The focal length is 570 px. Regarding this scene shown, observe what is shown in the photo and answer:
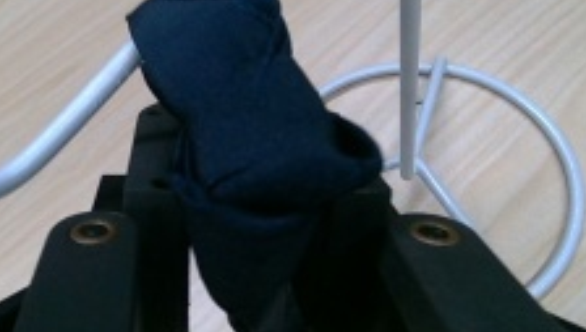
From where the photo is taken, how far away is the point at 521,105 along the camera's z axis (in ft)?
0.948

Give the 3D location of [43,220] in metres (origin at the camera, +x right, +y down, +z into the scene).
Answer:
(-0.138, 0.031, 0.298)

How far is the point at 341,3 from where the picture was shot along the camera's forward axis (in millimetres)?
336

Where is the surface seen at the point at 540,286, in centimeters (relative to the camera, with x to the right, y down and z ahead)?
(9.8, 4.8, 25.0)

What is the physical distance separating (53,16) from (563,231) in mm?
322

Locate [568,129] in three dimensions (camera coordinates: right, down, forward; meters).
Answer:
(0.124, -0.017, 0.285)

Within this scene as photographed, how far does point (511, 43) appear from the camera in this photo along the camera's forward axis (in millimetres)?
309

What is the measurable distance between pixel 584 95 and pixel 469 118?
0.052 m

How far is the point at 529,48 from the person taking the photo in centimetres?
30.6

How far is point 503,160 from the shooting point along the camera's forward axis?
0.281m

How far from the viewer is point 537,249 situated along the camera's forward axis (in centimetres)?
26.2

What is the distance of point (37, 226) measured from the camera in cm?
29.7

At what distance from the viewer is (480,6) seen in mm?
322

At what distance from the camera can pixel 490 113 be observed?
293mm

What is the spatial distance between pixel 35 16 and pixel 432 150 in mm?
275
